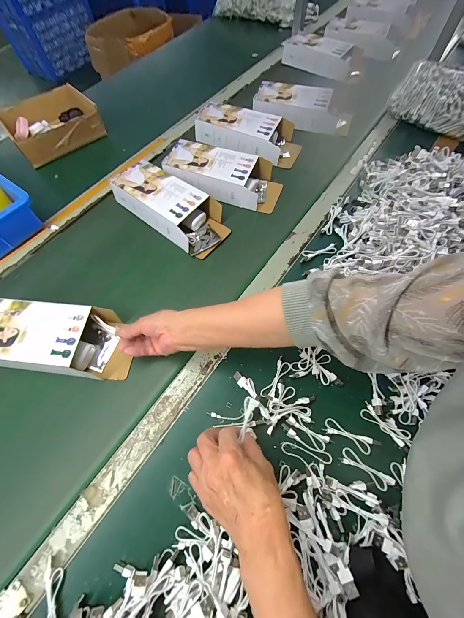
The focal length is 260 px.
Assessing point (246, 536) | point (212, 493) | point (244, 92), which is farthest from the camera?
point (244, 92)

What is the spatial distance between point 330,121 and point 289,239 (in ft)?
1.330

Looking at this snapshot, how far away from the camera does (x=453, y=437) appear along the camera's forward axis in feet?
0.826

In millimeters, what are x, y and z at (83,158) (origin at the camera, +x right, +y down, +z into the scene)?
(-395, -399, 686)

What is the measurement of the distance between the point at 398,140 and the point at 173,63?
0.951 meters

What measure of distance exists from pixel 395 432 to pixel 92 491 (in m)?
0.416

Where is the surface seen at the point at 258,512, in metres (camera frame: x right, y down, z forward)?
(0.025, 0.189, 0.239)

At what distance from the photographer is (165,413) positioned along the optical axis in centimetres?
38.6

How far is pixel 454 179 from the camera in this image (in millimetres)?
473

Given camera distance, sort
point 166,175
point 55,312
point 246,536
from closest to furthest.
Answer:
point 246,536, point 55,312, point 166,175

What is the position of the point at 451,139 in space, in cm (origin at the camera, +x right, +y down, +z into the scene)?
(53.2, -40.9, 62.6)

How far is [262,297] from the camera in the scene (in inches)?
13.15

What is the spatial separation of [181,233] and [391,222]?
36.8cm

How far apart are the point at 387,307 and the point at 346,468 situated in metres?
0.237

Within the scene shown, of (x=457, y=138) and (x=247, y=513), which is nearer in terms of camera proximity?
(x=247, y=513)

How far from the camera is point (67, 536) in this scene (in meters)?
0.324

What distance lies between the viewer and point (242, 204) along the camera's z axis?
55.9 centimetres

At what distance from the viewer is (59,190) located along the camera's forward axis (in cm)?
70.4

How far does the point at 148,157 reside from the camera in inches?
25.94

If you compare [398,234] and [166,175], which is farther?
[166,175]

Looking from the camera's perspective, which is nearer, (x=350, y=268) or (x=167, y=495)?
(x=167, y=495)

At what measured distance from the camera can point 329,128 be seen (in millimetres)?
691

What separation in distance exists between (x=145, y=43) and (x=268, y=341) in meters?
2.325
